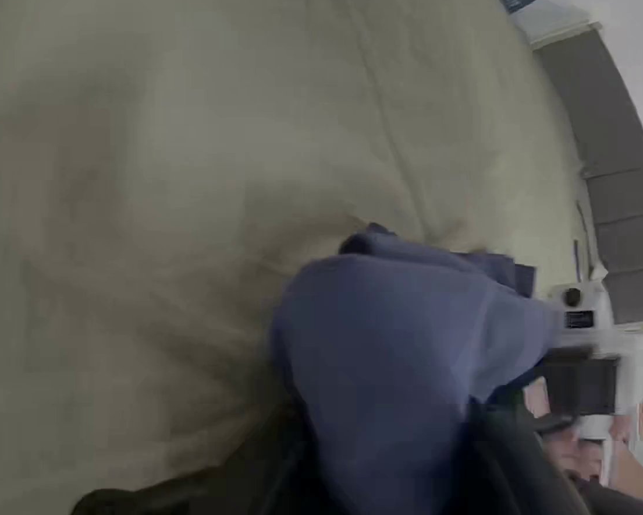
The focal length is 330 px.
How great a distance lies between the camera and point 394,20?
142 mm

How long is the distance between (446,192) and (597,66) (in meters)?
1.132

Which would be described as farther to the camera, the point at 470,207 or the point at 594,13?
the point at 594,13

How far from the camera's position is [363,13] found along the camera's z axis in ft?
0.411

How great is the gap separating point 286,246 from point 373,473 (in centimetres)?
6.2

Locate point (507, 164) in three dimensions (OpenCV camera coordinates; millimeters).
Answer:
(143, -75, 223)

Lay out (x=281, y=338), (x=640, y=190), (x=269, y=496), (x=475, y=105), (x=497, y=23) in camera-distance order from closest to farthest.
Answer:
(x=269, y=496) < (x=281, y=338) < (x=475, y=105) < (x=497, y=23) < (x=640, y=190)

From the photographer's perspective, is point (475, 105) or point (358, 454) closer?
point (358, 454)

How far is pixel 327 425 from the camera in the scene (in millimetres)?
71

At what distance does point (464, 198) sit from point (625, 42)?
57.63 inches

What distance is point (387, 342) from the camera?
69mm

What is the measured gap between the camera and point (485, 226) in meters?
0.176

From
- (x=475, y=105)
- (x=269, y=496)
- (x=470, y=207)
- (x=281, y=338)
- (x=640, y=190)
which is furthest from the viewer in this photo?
(x=640, y=190)

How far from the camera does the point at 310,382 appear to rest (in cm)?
7.5

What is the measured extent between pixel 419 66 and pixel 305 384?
161 mm

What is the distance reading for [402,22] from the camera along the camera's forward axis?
0.147 meters

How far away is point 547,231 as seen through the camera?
286 millimetres

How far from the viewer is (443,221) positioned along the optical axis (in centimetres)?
14.5

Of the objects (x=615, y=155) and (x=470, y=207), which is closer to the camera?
(x=470, y=207)

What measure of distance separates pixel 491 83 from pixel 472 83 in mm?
58

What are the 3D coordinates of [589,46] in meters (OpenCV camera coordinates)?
(0.846, -0.729, 0.690)

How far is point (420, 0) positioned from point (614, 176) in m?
0.918

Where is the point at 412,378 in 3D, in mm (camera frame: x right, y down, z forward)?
(19, 27, 67)
